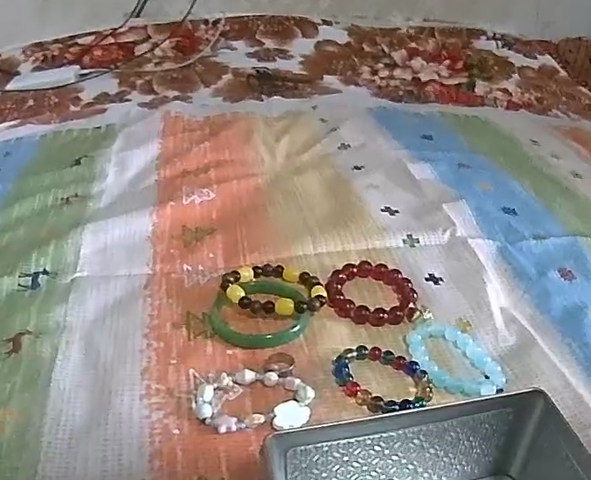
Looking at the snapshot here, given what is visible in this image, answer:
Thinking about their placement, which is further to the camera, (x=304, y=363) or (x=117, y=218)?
(x=117, y=218)

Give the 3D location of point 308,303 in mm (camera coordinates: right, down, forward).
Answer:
(10, 46, 388)

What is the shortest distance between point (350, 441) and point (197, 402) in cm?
12.3

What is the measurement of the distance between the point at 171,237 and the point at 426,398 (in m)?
0.28

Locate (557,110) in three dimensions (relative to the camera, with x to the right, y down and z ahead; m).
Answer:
(0.515, -0.283, 0.968)

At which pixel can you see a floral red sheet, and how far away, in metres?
(377, 54), 1.024 metres

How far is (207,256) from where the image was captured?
1.512 ft

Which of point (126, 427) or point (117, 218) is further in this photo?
point (117, 218)

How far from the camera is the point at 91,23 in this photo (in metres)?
1.03

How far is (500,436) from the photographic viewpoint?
0.24 m

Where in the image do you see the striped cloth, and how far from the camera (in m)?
(13, 341), 0.356 m

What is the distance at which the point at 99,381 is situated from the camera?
0.32 metres

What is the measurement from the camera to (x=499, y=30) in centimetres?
119.9

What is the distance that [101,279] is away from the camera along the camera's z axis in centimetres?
42.6

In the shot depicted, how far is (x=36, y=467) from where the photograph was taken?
10.24 inches

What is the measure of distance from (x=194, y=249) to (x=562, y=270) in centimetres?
34.2

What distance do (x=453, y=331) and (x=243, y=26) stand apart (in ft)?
2.91

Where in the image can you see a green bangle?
(257,323)

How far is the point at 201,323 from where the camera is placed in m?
0.39

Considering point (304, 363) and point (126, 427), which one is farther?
point (304, 363)
